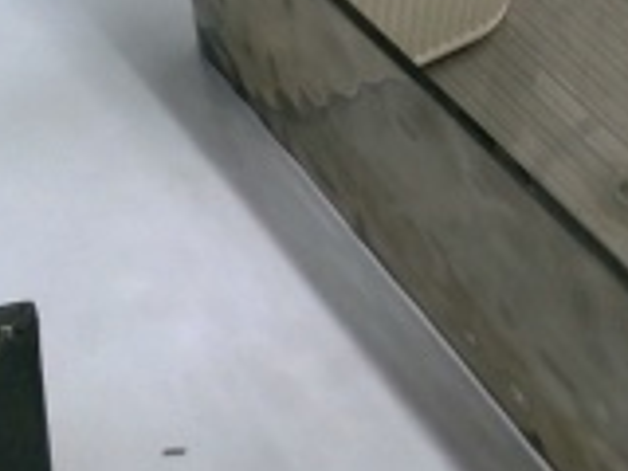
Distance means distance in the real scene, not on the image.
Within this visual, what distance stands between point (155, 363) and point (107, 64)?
111 millimetres

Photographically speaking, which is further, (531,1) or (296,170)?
(531,1)

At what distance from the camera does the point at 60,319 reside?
23.0 centimetres

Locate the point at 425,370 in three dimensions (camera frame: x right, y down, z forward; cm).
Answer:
(2.9, 3.6, 22.1)

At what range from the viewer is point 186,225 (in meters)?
0.25

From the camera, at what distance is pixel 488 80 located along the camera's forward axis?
0.28m

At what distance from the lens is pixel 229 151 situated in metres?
0.26

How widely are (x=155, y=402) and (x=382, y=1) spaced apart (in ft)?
0.41

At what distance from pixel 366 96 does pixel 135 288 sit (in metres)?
0.09

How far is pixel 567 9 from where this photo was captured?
0.30m

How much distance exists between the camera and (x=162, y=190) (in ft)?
0.83

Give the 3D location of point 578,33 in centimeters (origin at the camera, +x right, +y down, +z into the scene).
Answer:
(8.8, -6.7, 29.0)

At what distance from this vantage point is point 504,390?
20.6cm

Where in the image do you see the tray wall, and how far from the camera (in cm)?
(500,315), 18.9 cm

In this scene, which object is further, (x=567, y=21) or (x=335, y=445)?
(x=567, y=21)

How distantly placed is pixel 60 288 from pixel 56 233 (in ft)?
0.06

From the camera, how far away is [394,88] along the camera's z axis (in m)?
0.18

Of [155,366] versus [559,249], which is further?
[155,366]
